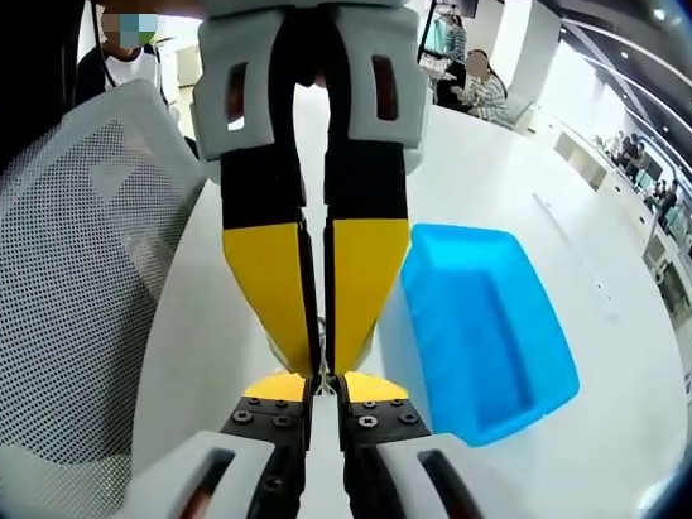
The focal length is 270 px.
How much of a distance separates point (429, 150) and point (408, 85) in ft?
1.382

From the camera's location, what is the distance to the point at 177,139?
0.799 feet

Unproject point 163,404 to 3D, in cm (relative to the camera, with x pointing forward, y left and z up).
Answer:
(13.0, 12.2, -10.1)

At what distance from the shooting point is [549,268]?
0.294 meters

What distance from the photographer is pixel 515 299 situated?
218 millimetres

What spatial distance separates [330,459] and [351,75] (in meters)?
0.194

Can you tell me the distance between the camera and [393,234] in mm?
69

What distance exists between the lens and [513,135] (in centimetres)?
73.9

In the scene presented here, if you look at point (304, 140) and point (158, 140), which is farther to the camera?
point (304, 140)

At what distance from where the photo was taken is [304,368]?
0.073 meters

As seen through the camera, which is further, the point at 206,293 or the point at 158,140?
the point at 158,140

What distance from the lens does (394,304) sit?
220mm

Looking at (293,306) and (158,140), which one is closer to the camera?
(293,306)

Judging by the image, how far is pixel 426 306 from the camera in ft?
0.615

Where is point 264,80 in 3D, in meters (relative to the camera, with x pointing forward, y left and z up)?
(0.064, 0.024, 0.054)

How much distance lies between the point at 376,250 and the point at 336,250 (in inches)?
0.41

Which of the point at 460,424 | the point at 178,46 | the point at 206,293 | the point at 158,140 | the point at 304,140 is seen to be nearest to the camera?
the point at 460,424

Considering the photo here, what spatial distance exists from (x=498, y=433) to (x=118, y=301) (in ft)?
0.958

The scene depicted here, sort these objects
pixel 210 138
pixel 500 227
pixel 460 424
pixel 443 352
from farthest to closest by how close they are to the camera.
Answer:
pixel 500 227 → pixel 443 352 → pixel 460 424 → pixel 210 138

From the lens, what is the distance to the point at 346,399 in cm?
8.6

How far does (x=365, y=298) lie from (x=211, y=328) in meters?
0.155

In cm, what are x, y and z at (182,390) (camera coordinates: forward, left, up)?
(14.1, 11.0, -9.1)

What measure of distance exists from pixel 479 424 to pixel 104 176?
1.243 ft
